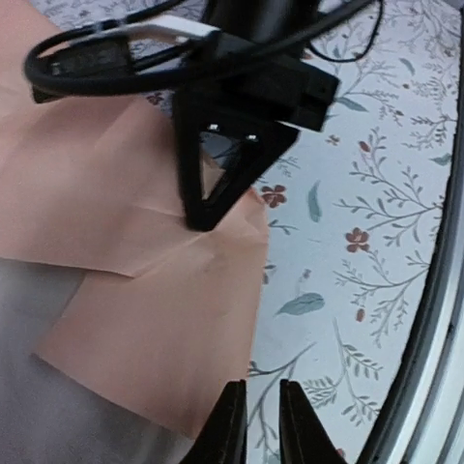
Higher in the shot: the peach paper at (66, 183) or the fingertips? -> The peach paper at (66, 183).
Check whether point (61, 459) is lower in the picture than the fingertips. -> Yes.
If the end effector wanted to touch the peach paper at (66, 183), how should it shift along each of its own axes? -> Left: 12.2 centimetres; up: 3.5 centimetres; forward: 11.0 centimetres.
